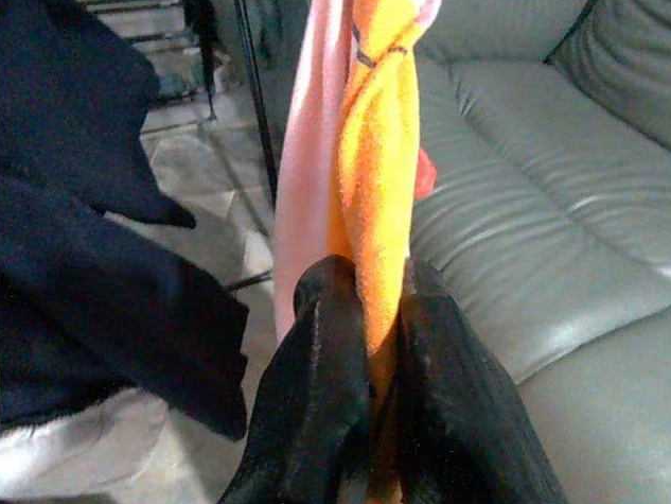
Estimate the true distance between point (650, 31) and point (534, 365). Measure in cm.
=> About 65.2 cm apart.
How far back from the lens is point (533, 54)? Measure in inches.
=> Approximately 34.2 in.
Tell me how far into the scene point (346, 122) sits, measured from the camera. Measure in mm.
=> Close to 73 mm.
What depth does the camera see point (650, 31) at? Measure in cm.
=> Roughly 72.1 cm.
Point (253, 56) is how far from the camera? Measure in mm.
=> 767 mm or so.
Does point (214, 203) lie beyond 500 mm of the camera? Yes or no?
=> yes
